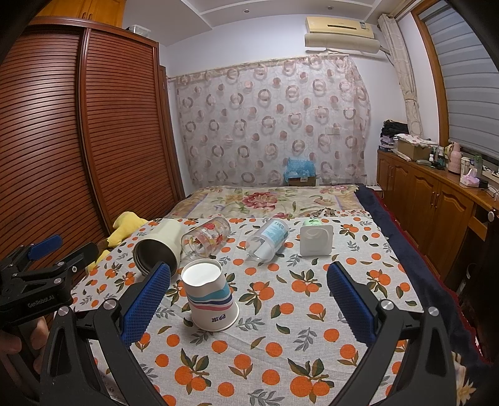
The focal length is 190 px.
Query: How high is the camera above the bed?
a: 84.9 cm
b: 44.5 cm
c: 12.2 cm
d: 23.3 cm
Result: d
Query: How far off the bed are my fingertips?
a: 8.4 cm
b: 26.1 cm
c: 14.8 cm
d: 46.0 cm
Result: c
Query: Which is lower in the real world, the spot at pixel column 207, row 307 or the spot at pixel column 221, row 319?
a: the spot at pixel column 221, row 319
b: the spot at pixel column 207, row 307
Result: a
